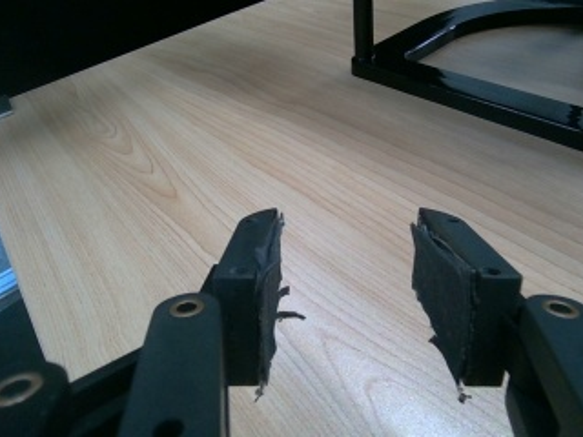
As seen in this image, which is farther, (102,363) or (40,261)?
(40,261)

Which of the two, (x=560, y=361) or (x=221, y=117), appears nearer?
(x=560, y=361)

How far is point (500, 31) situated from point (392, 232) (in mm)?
285

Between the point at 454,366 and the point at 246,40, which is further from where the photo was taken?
the point at 246,40

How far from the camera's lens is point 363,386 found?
156 millimetres

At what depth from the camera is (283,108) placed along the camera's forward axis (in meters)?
0.327

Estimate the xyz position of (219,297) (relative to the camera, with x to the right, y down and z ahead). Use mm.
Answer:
(-13, 15, 75)

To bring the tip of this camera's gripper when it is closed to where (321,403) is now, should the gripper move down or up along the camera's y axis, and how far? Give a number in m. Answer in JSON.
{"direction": "down", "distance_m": 0.066}

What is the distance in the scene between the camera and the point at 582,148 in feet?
0.758

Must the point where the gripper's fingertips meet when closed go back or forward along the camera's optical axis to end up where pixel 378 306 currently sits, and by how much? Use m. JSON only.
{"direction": "forward", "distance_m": 0.069}

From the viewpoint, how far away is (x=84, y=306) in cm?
21.1

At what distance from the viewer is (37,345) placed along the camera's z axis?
20.7cm

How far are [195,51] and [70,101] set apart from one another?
0.140 metres

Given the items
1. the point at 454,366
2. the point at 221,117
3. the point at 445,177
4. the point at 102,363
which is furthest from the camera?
the point at 221,117

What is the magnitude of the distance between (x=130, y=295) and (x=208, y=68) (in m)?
0.278

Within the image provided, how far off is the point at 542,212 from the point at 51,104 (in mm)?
438

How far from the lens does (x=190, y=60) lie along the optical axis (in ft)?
1.413

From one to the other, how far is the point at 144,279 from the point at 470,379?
18.2 cm

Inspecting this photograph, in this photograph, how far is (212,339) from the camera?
62mm

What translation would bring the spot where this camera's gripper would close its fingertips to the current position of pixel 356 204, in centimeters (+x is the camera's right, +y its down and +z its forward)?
(2.3, -1.4, 12.0)

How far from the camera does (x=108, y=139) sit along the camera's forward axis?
1.105ft

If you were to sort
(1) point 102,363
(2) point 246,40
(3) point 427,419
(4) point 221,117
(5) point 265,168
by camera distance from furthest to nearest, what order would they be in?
(2) point 246,40
(4) point 221,117
(5) point 265,168
(1) point 102,363
(3) point 427,419

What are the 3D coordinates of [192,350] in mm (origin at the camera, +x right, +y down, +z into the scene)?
(-15, 20, 60)

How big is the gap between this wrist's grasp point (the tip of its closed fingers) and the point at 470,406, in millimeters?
89

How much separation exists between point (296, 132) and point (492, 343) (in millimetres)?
243

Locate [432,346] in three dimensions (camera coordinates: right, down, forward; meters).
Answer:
(0.059, 0.054, 0.163)

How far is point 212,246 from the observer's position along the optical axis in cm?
22.7
